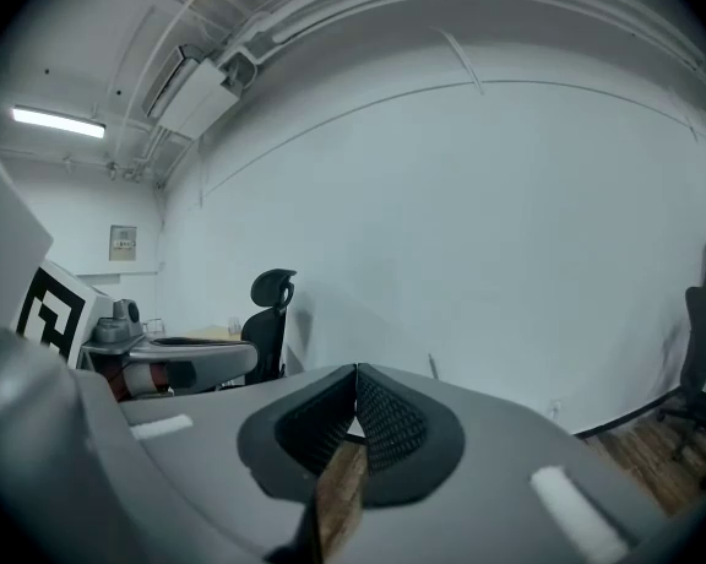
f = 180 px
Quick one: depth of the broom seen at (433, 367) (cm)?
Answer: 85.9 cm
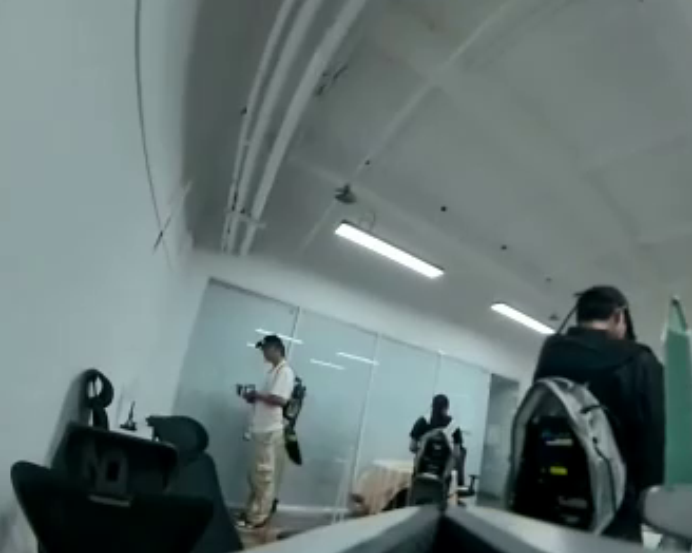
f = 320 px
Quick one: depth of point (207, 427) (cm)?
Answer: 301.6 cm
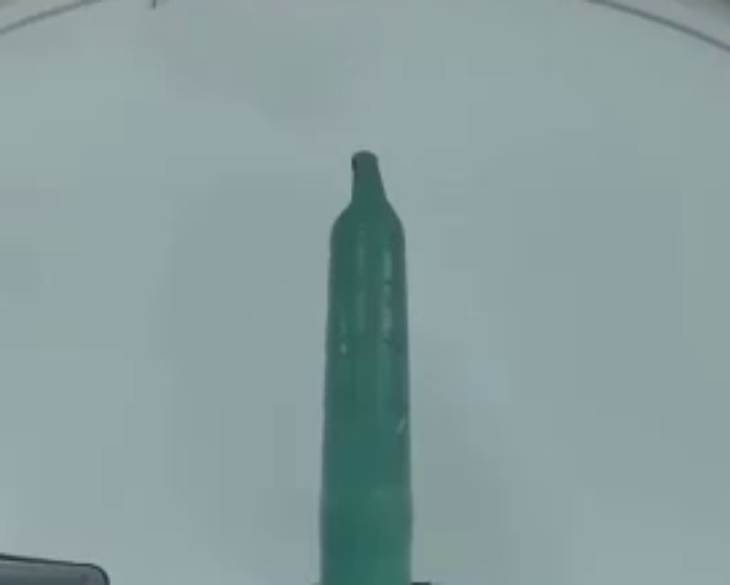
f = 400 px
Quick one: depth of point (462, 430) (cm)?
Answer: 41.3 cm
